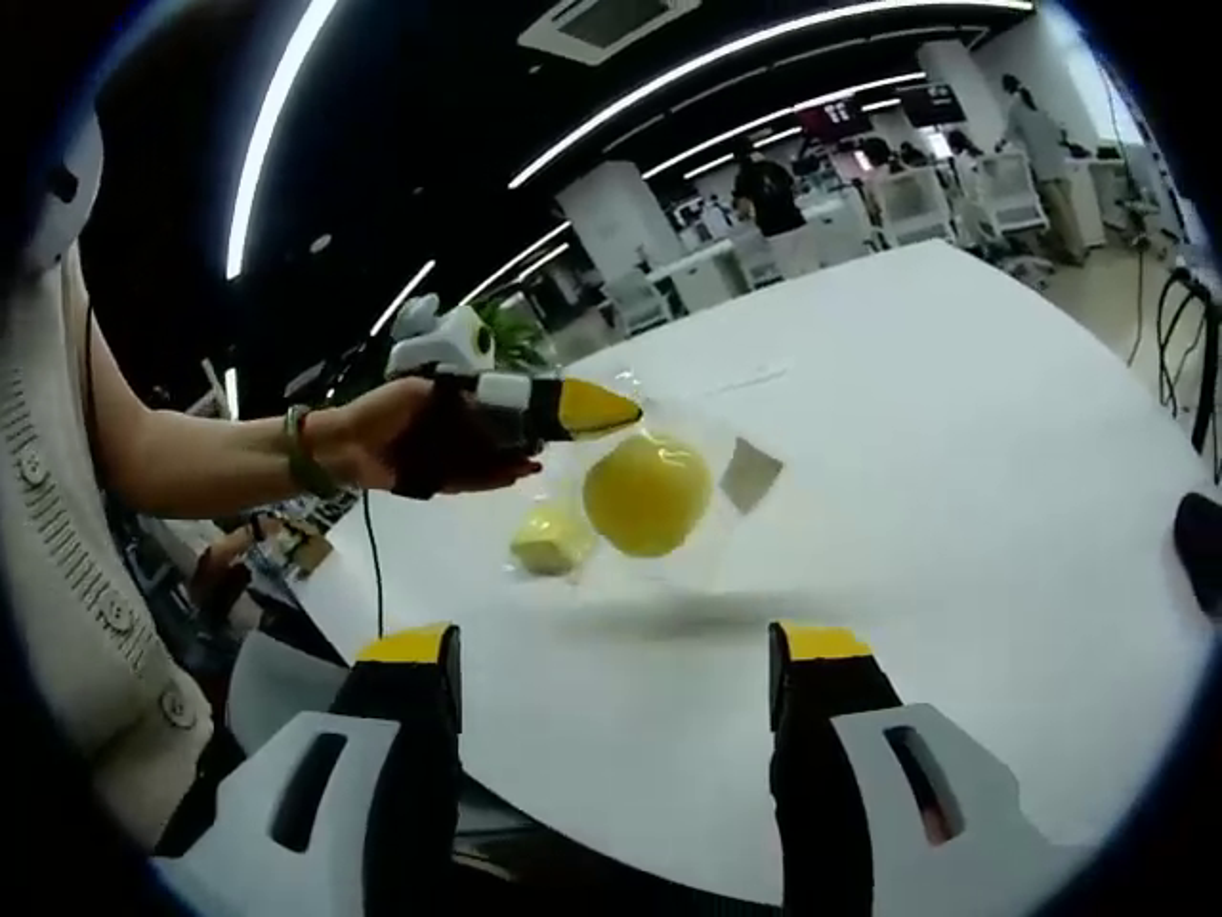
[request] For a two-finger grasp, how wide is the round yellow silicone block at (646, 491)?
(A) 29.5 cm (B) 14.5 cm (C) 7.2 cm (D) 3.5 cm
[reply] C
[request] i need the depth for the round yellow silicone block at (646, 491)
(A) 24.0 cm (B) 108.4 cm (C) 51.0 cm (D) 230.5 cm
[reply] A
